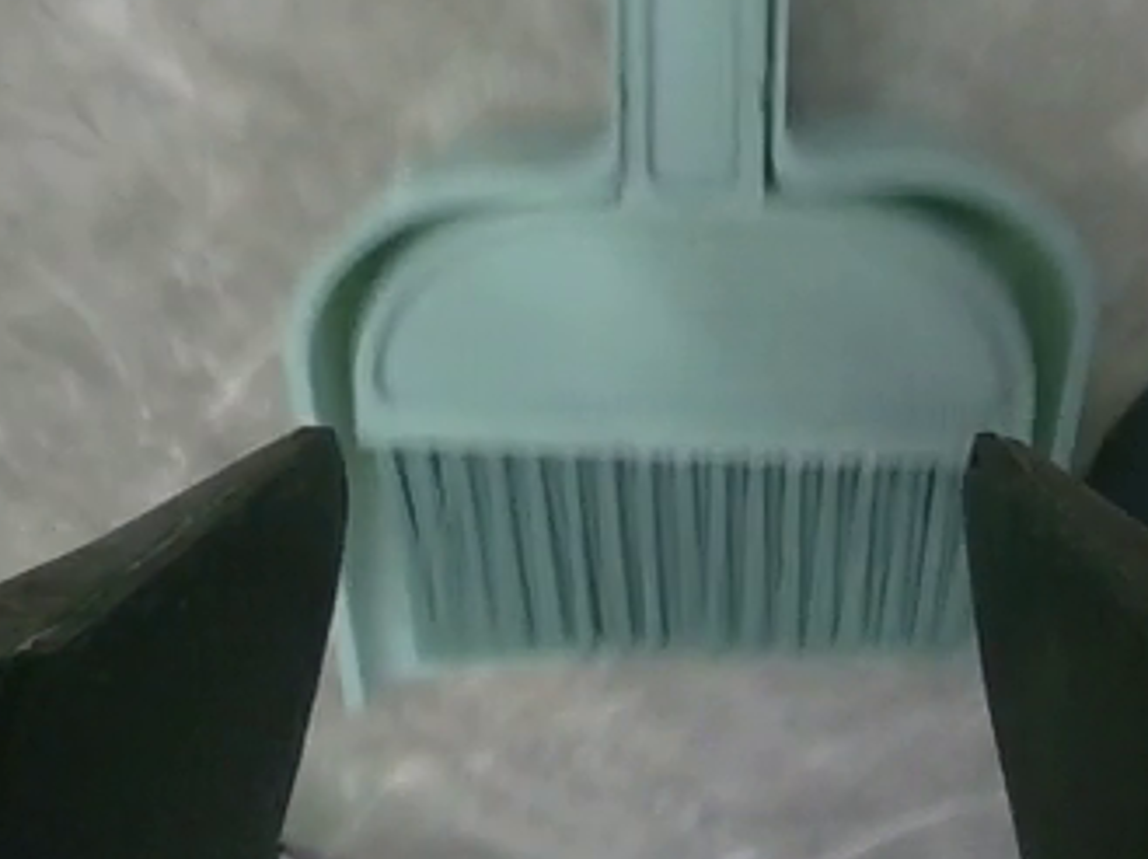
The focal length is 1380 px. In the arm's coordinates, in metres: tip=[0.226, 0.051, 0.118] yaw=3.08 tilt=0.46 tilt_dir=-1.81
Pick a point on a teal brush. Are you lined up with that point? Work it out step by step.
Teal brush: pixel (657, 392)
Spot straight below the gripper: (625, 204)
Offset right in the image ≈ 0.006 m
Offset up in the image ≈ -0.044 m
Image right, in the arm's axes = (cos(yaw), sin(yaw)) = (cos(3.08), sin(3.08)) = (-0.998, 0.062)
Image up, in the arm's axes = (-sin(yaw), cos(yaw)) = (-0.062, -0.998)
Move = offset right × image right + offset up × image up = 0.006 × (-0.998, 0.062) + (-0.044) × (-0.062, -0.998) = (-0.003, 0.044) m
Target = tip + move = (0.226, 0.051) + (-0.003, 0.044) = (0.223, 0.095) m
Length of the move = √((-0.003)² + 0.044²) = 0.044 m
Lined up (within 0.02 m)? 0.044 ≥ 0.02, so no
